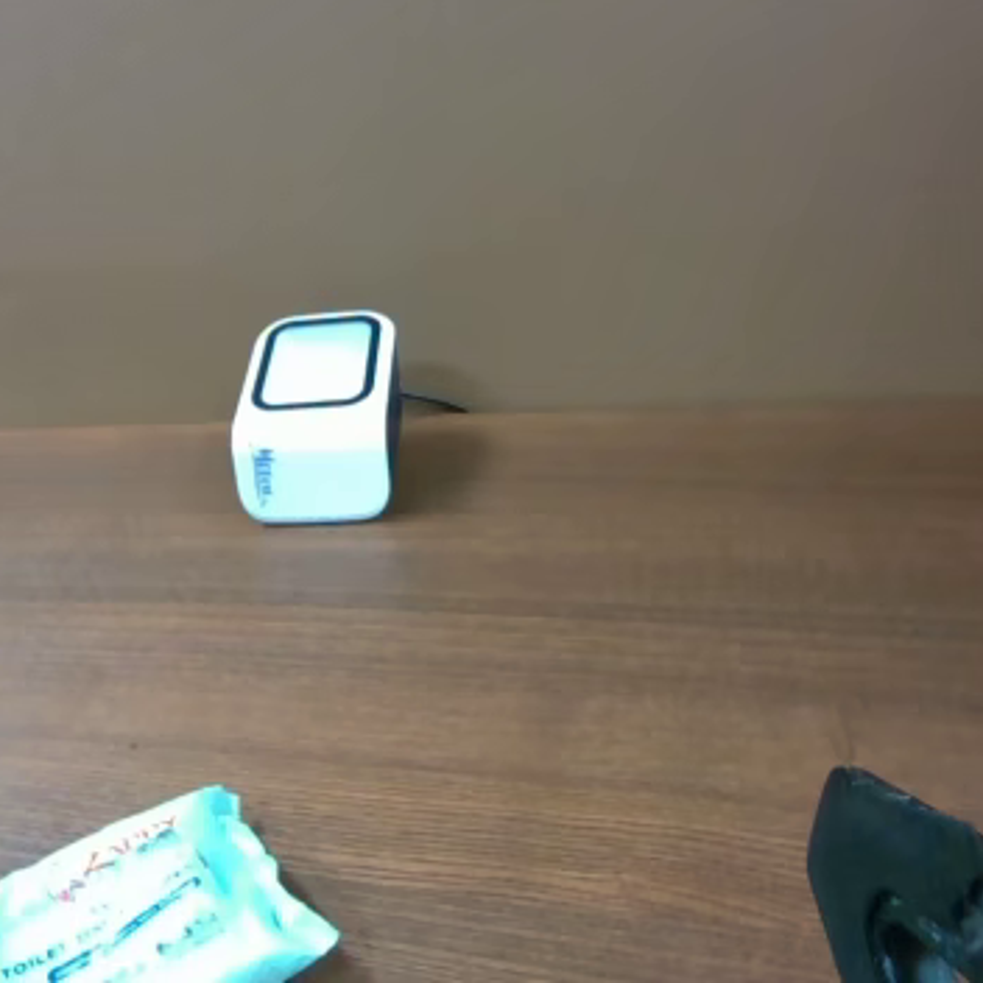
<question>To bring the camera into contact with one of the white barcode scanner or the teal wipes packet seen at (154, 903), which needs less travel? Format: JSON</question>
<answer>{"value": "the teal wipes packet"}</answer>
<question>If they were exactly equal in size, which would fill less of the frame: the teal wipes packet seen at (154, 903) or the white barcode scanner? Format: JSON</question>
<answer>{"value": "the white barcode scanner"}</answer>
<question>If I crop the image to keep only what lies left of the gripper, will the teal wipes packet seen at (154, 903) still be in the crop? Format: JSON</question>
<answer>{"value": "yes"}</answer>
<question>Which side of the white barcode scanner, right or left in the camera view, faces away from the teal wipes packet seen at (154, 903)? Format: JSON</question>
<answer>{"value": "right"}</answer>
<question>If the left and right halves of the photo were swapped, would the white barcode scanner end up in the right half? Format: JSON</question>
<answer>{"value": "yes"}</answer>
